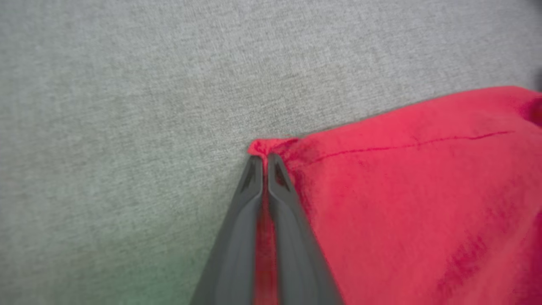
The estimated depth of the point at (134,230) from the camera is 8.4 cm.
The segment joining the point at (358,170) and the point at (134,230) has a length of 10.0 cm.
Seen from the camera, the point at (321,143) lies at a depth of 9.5 cm.
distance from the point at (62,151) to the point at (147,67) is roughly 5.0 cm
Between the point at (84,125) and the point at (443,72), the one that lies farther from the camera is the point at (443,72).
